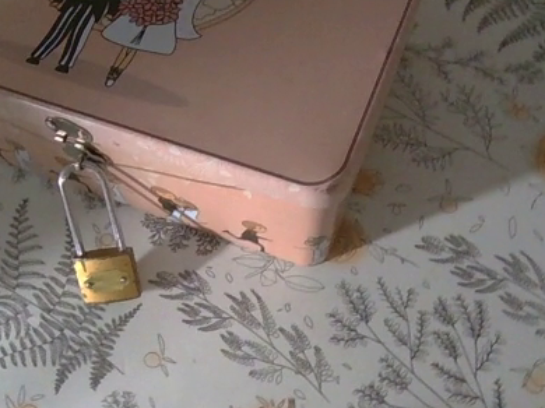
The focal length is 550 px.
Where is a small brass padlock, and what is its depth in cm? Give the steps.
Pixel: (108, 278)
Endpoints: (81, 152), (113, 301)
Size in pixels = √((113 - 81)² + (301 - 152)²) = 152 px
True size ≈ 7.5 cm
Depth = focal length × true size / size in pixels = 550 × 7.5 / 152 = 27.1 cm
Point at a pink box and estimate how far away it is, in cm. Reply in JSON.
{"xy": [227, 69], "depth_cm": 23.2}
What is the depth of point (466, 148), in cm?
30.9
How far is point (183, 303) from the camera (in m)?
0.287
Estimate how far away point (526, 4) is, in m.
0.343
